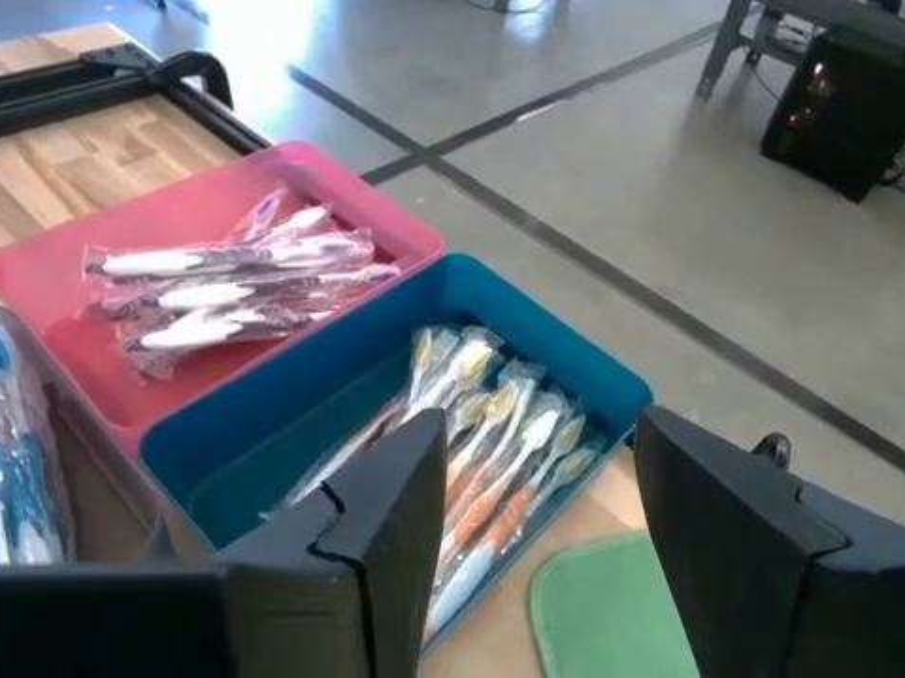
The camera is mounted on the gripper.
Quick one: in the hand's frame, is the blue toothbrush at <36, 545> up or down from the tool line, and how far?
down: 14.6 cm
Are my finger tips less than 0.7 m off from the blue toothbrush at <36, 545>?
yep
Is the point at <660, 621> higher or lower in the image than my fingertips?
lower
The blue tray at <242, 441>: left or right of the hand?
left
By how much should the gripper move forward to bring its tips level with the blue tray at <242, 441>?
24.1 cm
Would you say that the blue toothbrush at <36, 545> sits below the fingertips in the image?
yep
